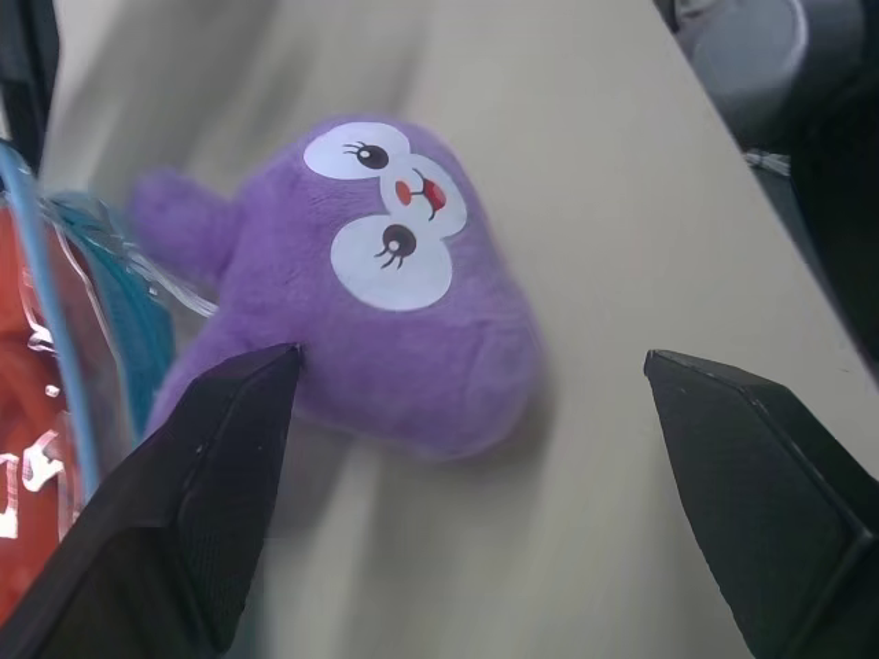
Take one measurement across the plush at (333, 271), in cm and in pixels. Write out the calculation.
Actual span ≈ 7.4 cm
Opposite edges: (319, 126), (348, 428)
Span in pixels = √((348 − 319)² + (428 − 126)²) = 303 px
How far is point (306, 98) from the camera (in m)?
0.196
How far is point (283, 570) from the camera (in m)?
0.120
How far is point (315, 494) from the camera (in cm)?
12.2
